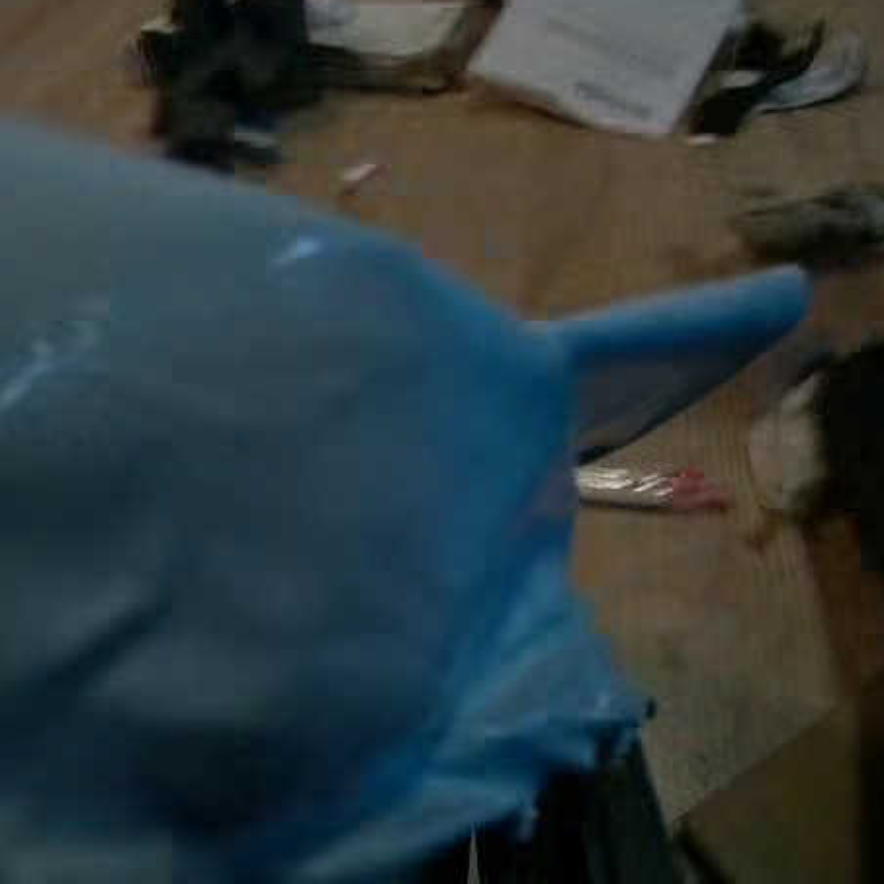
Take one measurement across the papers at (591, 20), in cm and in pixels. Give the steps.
Actual size ≈ 10.7 cm
Opposite edges: (504, 3), (721, 46)
Apparent size = √((721 - 504)² + (46 - 3)²) = 221 px
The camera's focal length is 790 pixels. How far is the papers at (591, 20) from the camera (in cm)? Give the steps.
Distance = focal length × actual size / apparent size = 790 × 10.7 / 221 = 38.2 cm
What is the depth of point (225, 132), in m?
0.358
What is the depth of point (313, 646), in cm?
6.3
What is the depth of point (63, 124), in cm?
39.9
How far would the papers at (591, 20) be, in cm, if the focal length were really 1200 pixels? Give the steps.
Distance = focal length × actual size / apparent size = 1200 × 10.7 / 221 = 58.1 cm
